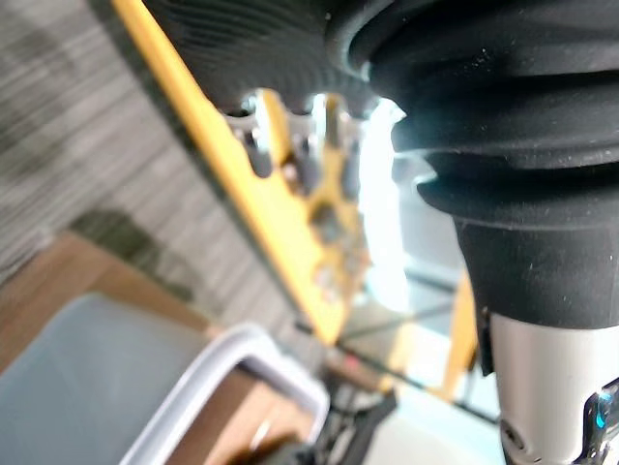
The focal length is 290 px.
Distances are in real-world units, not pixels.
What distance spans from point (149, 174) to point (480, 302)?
26.53 inches

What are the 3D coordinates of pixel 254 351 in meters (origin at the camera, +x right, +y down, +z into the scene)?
(-0.067, 0.111, 0.302)

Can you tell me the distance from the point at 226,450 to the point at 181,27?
338 mm

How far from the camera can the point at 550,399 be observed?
0.08 m

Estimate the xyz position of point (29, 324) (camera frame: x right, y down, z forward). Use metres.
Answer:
(-0.399, 0.111, 0.398)

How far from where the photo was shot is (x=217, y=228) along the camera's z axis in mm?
788

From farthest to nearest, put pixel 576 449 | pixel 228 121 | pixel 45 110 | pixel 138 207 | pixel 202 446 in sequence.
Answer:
pixel 138 207 → pixel 45 110 → pixel 202 446 → pixel 228 121 → pixel 576 449

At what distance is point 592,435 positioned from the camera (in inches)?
3.22

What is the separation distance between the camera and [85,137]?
0.50 meters

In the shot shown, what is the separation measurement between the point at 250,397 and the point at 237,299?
66.3 cm

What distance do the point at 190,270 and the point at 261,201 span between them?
0.29m

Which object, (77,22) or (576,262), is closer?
(576,262)

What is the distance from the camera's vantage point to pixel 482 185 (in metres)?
0.06

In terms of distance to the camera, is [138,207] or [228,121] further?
[138,207]

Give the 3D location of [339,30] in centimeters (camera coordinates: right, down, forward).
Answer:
(0.4, -4.4, 6.1)

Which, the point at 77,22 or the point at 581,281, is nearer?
the point at 581,281

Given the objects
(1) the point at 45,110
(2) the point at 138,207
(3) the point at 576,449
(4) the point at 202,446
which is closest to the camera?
(3) the point at 576,449

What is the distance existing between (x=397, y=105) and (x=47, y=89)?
0.61m

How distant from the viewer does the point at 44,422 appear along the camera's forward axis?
30.0 centimetres

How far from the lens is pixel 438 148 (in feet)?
0.20

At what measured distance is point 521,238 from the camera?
66mm

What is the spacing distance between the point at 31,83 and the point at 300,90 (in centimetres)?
57.7

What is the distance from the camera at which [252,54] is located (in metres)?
0.08
